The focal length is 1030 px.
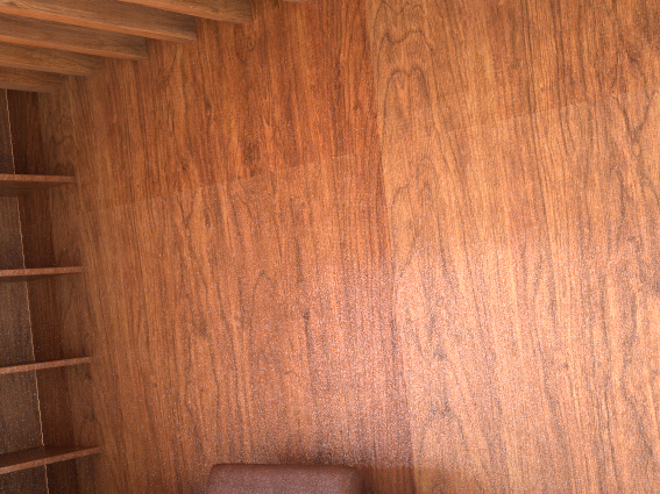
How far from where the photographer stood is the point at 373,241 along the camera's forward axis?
3354 millimetres

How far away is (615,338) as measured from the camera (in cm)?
284

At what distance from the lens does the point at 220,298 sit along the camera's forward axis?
380 cm

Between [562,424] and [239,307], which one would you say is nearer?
[562,424]

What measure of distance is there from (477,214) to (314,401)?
906mm

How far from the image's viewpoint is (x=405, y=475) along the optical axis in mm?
3292

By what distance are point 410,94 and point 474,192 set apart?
386 millimetres

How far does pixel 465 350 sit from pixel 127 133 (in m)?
1.73

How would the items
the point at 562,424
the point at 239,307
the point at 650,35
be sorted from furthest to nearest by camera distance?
1. the point at 239,307
2. the point at 562,424
3. the point at 650,35

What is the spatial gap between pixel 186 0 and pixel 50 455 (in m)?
1.92

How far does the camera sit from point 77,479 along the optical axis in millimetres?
4383

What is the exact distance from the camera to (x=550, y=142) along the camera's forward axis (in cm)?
295

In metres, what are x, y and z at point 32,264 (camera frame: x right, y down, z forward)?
(-1.31, 0.08, 4.54)

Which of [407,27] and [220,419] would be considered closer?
[407,27]

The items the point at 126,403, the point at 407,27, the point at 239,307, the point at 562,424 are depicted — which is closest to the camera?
the point at 562,424

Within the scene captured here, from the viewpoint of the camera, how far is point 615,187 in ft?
9.28

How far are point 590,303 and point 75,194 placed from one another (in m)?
2.34

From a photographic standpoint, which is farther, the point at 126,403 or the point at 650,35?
the point at 126,403

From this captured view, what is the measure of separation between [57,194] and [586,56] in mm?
2430

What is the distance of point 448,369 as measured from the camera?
3.18 meters

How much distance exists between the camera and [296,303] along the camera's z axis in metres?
3.57

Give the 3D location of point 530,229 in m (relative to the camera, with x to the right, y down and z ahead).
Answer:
(0.58, -0.05, 3.00)

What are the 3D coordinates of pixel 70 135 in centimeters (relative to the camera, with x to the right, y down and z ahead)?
(-109, -47, 434)
